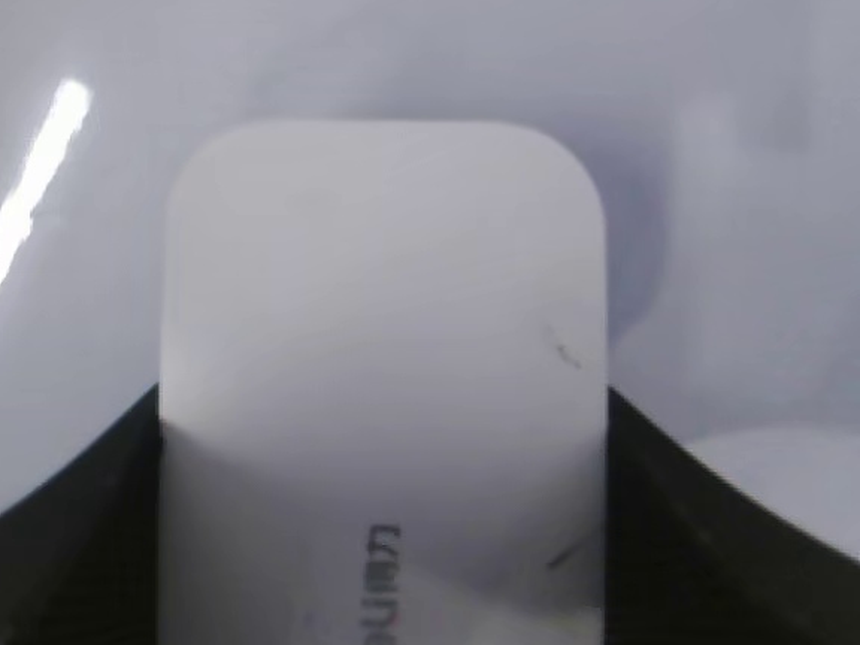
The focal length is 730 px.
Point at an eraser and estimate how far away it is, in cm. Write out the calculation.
Pixel: (382, 285)
Edge pixels: (160, 389), (606, 389)
Apparent size = 606 − 160 = 446 px
Actual size ≈ 6.0 cm
Distance = focal length × actual size / apparent size = 730 × 6.0 / 446 = 9.8 cm
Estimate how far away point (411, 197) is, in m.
0.100
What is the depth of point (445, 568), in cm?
9.7
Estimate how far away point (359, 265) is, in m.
0.099
